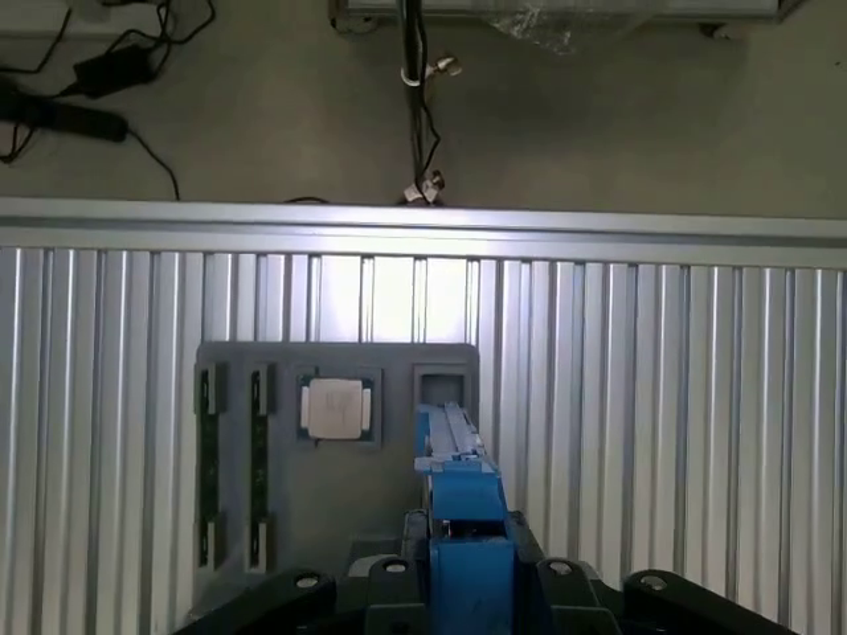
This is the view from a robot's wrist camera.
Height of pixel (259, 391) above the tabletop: 2.7 cm.
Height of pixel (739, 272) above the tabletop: 0.0 cm.
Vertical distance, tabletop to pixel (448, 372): 2.3 cm.
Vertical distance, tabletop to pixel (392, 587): 28.6 cm.
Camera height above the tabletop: 38.8 cm.
